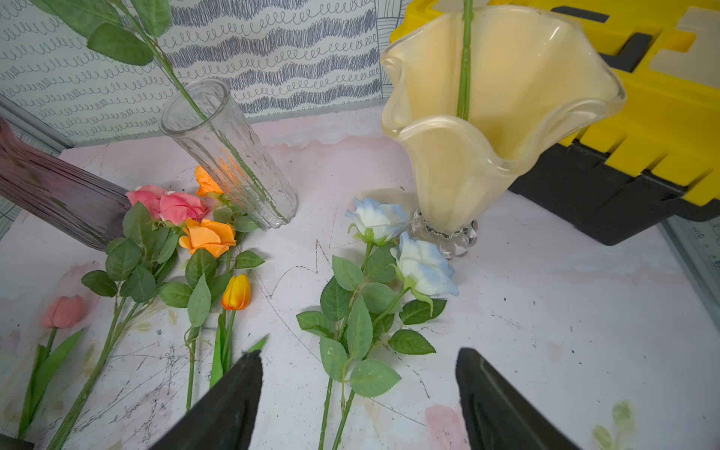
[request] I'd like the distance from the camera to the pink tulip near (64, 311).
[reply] Approx. 363 mm
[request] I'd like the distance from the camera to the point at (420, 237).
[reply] Approx. 351 mm
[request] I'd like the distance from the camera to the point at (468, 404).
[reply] Approx. 83 mm
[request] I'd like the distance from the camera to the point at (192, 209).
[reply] Approx. 413 mm
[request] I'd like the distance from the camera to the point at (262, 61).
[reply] Approx. 469 mm
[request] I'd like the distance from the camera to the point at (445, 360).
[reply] Approx. 291 mm
